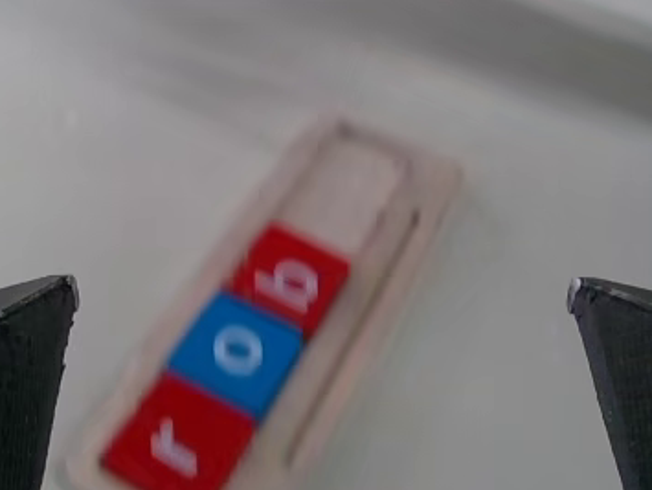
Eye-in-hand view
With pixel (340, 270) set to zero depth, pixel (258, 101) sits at 2.1in.
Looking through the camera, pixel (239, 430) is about 7.6in away.
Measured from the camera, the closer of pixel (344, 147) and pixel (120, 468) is pixel (120, 468).
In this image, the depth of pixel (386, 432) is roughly 8.3in.
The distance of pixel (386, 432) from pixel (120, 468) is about 3.0in.
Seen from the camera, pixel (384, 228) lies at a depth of 10.1in.
